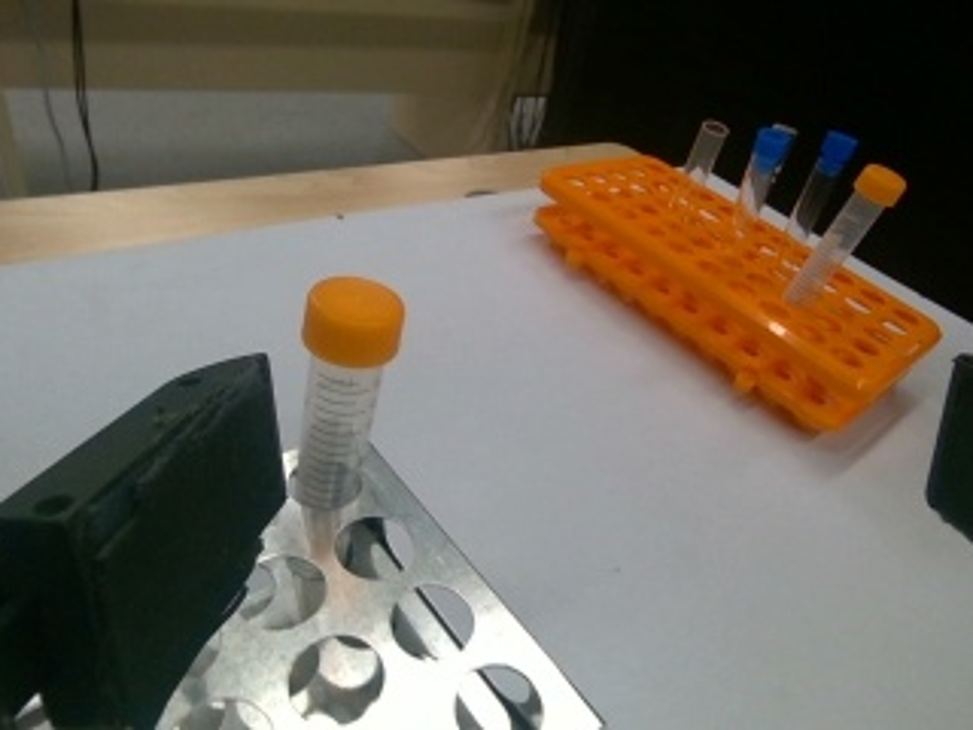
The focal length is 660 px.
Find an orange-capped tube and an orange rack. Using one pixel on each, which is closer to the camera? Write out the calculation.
Orange-capped tube: at (354, 317), depth ~ 13.7 cm
Orange rack: at (640, 226), depth ~ 40.5 cm
Depths: 13.7 < 40.5
Closer: orange-capped tube
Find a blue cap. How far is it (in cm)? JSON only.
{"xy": [837, 144], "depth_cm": 35.7}
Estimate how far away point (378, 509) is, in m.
0.17
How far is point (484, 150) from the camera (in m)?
1.99
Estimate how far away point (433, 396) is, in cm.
31.5
